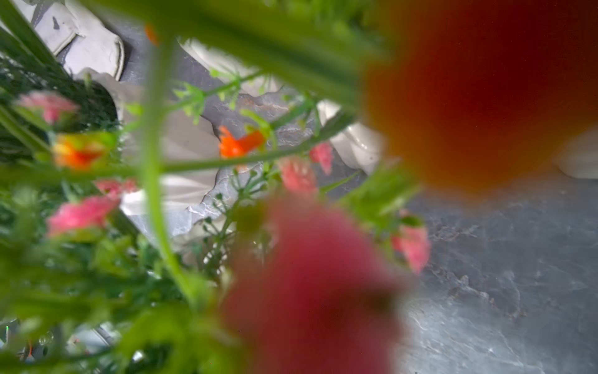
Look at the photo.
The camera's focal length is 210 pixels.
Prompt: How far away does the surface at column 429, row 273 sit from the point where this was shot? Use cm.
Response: 14.4 centimetres

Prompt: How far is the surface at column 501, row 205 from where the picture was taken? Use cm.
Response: 13.5 centimetres

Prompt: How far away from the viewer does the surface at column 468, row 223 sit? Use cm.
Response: 14.0 centimetres

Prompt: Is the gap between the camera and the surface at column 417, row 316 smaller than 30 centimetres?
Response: Yes

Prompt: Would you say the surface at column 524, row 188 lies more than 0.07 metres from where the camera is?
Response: Yes

